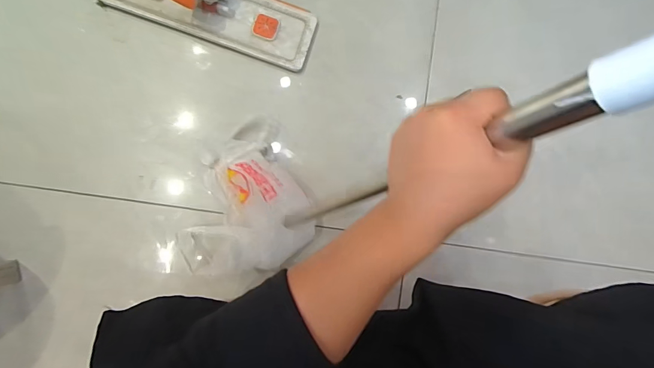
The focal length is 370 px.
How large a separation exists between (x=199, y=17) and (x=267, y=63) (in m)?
0.15

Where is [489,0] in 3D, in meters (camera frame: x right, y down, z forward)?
(0.316, -0.357, 0.726)

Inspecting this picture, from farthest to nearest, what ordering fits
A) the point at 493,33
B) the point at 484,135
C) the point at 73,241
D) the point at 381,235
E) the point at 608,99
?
the point at 493,33, the point at 73,241, the point at 381,235, the point at 484,135, the point at 608,99

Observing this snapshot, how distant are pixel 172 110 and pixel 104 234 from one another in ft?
0.85

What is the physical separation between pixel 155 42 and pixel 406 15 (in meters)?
0.47

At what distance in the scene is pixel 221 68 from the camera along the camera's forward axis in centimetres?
68.0

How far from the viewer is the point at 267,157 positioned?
0.65 metres

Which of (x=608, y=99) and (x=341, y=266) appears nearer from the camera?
(x=608, y=99)

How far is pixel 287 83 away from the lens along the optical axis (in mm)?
703

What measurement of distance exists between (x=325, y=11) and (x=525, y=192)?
0.53 meters

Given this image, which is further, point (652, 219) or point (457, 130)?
point (652, 219)

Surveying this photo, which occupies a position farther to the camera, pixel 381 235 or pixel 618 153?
pixel 618 153

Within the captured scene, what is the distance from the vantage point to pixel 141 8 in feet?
2.12

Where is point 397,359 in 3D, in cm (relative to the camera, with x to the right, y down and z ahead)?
(7.3, 18.2, 38.7)

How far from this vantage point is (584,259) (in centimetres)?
77.5

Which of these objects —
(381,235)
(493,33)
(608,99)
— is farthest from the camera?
(493,33)

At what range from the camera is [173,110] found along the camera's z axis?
2.315 ft

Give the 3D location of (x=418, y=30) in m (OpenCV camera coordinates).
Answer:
(0.179, -0.298, 0.722)

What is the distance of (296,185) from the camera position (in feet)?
2.08

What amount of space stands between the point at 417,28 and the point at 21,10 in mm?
699

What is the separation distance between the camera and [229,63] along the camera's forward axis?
2.219 feet

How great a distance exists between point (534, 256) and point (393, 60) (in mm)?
487

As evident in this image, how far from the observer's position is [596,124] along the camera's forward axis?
712 mm
